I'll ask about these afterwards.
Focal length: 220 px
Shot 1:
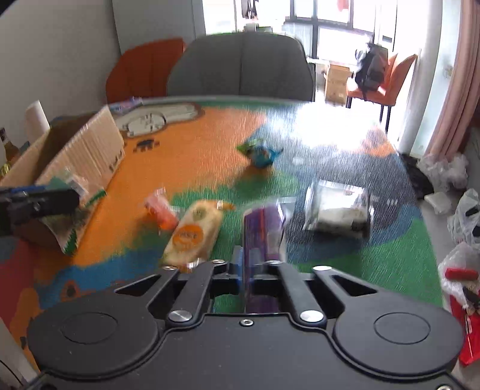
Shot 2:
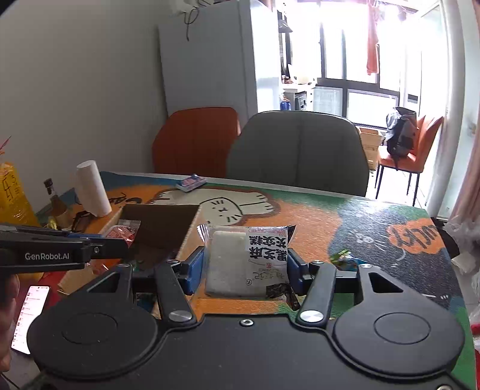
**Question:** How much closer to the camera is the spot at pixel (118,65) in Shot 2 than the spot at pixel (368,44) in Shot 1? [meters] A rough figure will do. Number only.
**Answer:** 0.51

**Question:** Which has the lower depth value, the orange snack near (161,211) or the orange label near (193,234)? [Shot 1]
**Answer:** orange label

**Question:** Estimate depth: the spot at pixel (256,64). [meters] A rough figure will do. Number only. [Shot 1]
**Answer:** 0.61

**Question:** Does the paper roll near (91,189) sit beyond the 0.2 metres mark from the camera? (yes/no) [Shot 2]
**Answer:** Yes

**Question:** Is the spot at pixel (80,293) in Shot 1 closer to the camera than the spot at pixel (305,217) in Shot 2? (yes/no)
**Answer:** Yes

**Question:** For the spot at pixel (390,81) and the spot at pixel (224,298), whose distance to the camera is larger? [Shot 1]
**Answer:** spot at pixel (390,81)

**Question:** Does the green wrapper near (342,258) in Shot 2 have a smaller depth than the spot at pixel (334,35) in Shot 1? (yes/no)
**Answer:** Yes

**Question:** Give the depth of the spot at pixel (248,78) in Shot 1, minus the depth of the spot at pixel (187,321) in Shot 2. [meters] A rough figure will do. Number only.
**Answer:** 0.59

